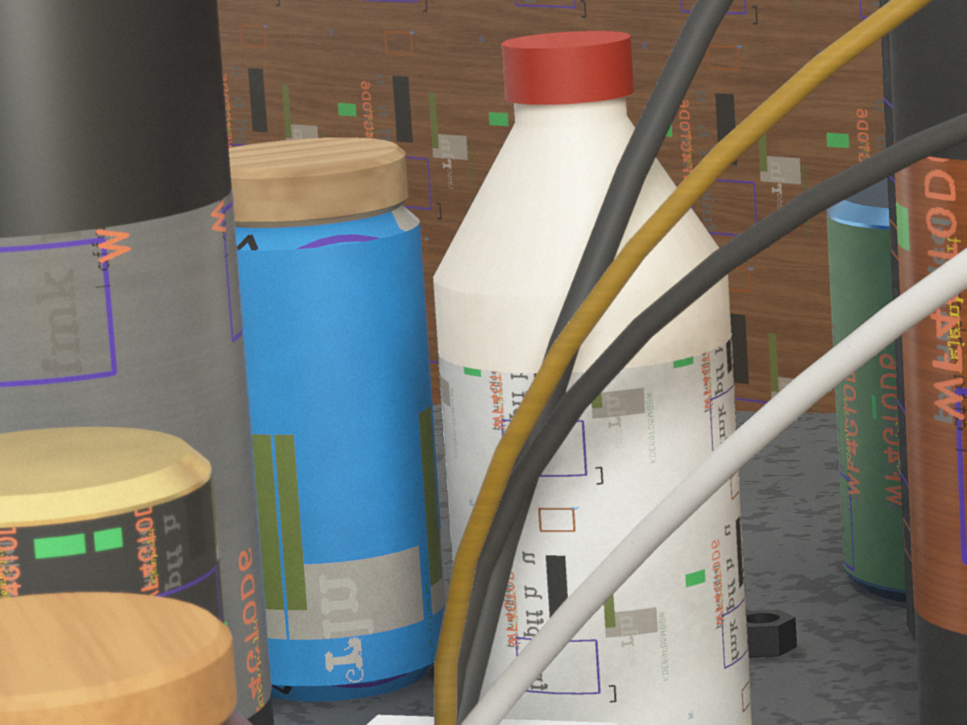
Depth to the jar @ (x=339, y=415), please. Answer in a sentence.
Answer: The jar @ (x=339, y=415) has a depth from the camera of 0.985 meters.
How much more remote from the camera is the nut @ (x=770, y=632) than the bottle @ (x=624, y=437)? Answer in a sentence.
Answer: The depth of the nut @ (x=770, y=632) minus the depth of the bottle @ (x=624, y=437) comes out to 0.138 meters.
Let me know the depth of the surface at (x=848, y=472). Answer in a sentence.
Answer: The camera sees the surface at (x=848, y=472) at a depth of 1.070 meters.
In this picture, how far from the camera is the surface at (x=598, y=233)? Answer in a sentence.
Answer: The distance from the camera to the surface at (x=598, y=233) is 0.838 meters.
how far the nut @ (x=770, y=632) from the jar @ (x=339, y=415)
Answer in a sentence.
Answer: The 3D distance between the nut @ (x=770, y=632) and the jar @ (x=339, y=415) comes to 0.130 meters.
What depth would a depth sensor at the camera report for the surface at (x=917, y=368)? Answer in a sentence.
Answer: In this image, the depth of the surface at (x=917, y=368) is roughly 0.884 meters.
